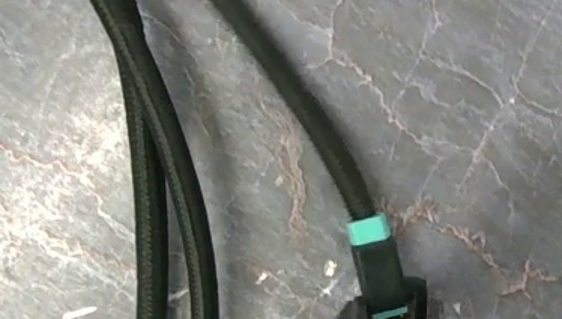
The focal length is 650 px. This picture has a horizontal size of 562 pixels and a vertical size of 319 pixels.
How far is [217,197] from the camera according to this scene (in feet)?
0.51

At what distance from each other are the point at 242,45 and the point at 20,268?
7.2 centimetres

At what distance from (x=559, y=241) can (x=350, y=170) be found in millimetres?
52

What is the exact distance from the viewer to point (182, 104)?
0.507ft

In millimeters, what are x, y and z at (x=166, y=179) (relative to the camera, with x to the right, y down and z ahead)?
(-25, 5, 154)

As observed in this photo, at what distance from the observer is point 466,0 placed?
0.15m

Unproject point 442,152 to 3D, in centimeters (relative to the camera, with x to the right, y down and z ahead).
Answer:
(3.7, -0.2, 14.7)

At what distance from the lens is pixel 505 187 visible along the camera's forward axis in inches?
5.74

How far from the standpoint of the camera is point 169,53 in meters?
0.15

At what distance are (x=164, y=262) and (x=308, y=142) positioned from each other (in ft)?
0.14

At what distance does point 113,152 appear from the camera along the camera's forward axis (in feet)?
0.51

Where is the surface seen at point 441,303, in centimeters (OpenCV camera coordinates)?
(3.6, 3.3, 14.2)

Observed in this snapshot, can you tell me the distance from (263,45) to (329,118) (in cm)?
2.1

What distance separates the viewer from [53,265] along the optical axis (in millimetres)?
159

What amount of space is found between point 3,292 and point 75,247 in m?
0.02

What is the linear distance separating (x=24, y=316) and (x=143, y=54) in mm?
67

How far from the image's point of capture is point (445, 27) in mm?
147

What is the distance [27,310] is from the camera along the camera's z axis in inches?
6.28
